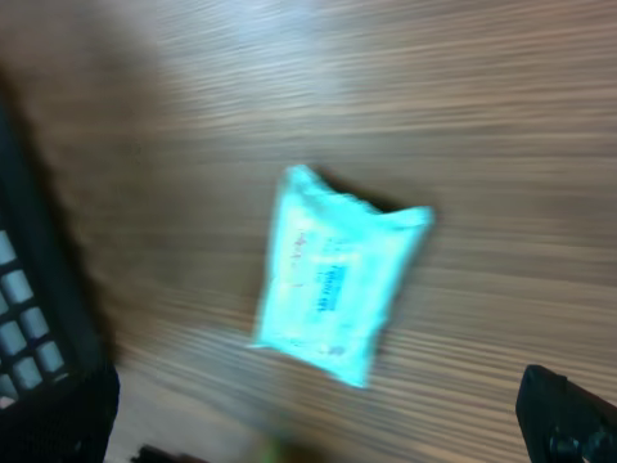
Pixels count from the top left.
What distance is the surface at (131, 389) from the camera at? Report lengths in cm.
around 43.8 cm
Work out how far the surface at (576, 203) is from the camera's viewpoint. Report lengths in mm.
around 196 mm
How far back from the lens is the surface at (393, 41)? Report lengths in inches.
around 8.1 in
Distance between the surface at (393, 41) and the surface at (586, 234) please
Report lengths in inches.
around 5.3 in
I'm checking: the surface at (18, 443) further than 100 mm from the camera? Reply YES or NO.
NO
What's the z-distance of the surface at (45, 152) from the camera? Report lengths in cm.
around 35.4 cm
